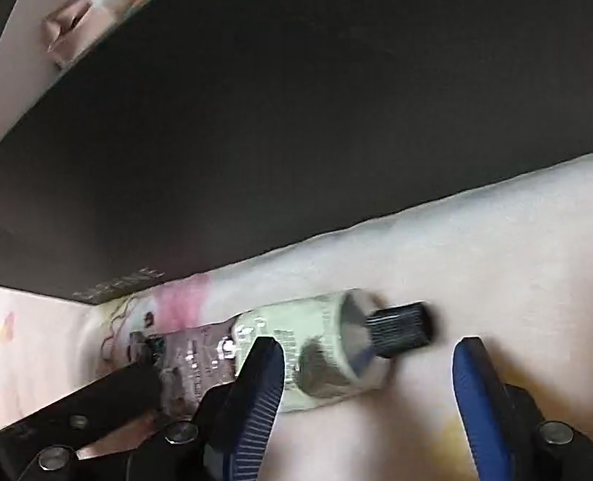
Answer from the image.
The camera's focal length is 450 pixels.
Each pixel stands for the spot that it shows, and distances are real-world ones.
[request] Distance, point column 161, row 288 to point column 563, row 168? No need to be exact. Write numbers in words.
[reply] One hundred fifty-seven millimetres
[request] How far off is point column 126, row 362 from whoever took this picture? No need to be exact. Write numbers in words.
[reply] One hundred ninety millimetres
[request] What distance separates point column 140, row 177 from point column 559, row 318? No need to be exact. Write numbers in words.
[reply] One hundred nine millimetres
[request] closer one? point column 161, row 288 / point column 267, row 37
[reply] Point column 267, row 37
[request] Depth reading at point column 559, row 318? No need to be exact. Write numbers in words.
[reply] Ninety-seven millimetres
